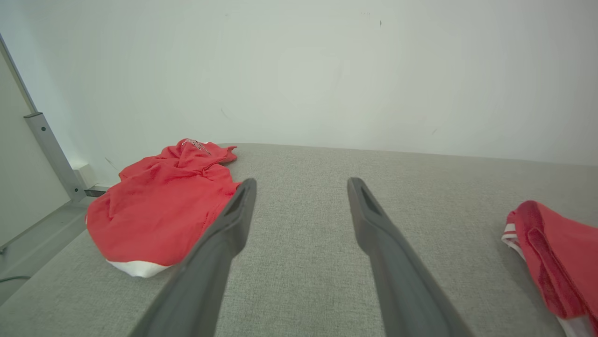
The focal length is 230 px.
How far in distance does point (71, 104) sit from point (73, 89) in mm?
61

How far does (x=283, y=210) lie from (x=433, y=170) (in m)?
0.270

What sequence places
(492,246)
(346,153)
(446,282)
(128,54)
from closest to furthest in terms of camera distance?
(446,282), (492,246), (346,153), (128,54)

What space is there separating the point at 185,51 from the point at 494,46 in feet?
2.491

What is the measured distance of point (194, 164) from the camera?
0.357m

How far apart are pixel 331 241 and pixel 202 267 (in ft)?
0.662

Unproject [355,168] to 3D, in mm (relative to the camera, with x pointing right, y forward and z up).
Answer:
(98, 388, 17)

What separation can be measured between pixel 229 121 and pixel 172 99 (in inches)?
7.10

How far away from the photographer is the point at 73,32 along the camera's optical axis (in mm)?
602

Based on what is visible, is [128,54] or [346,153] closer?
[346,153]

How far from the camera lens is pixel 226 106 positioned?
2.127 feet

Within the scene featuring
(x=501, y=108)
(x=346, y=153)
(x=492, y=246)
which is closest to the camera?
(x=492, y=246)

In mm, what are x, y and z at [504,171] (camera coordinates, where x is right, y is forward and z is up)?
(363, 385, 13)

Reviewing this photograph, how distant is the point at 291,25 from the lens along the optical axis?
53.3cm

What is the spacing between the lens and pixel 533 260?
19.6 cm

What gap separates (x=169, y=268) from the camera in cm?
22.7

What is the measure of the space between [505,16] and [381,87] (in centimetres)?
29.4

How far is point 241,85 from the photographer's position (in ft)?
2.018

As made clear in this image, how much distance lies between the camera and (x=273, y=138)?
2.213 feet

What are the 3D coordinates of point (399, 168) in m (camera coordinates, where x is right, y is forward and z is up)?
(0.173, 0.389, 0.018)

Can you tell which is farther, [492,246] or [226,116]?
[226,116]

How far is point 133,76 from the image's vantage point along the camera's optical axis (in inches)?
25.32

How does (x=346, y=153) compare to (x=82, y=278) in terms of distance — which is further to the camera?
(x=346, y=153)
